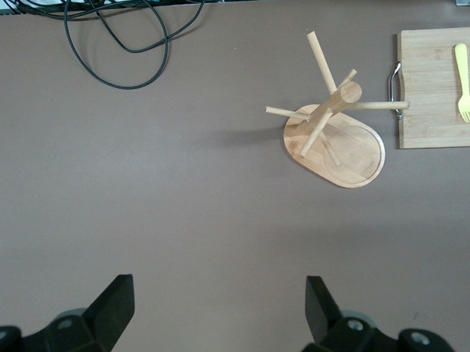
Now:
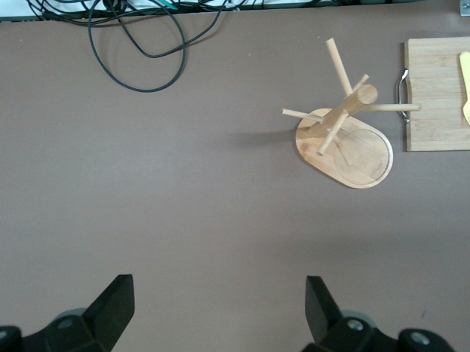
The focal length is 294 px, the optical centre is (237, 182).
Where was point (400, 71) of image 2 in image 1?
[393, 65]
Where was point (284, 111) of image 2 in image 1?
[267, 109]
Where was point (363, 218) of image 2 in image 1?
[354, 218]
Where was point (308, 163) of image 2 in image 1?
[297, 162]
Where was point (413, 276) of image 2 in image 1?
[406, 277]
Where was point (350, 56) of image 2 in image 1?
[340, 49]
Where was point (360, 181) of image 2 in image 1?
[350, 180]
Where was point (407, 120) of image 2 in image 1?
[400, 116]
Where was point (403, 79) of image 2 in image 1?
[396, 73]
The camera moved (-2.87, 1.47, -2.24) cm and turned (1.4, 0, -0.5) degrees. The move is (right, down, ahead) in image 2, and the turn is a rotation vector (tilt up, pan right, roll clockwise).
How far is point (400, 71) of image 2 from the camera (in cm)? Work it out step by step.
In image 1: (393, 65)
Lens distortion: small
Without the rotation = (393, 65) rotated by (-1.4, 0, 0.5) degrees = (393, 75)
Shift in x = 393 - 400 = -7 px, too small to triangulate
Estimated depth ≈ 63.3 cm
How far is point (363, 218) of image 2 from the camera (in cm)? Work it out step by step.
In image 1: (354, 218)
Lens distortion: small
Without the rotation = (354, 218) rotated by (-1.4, 0, 0.5) degrees = (354, 226)
Shift in x = 354 - 363 = -9 px, too small to triangulate
Estimated depth ≈ 63.9 cm
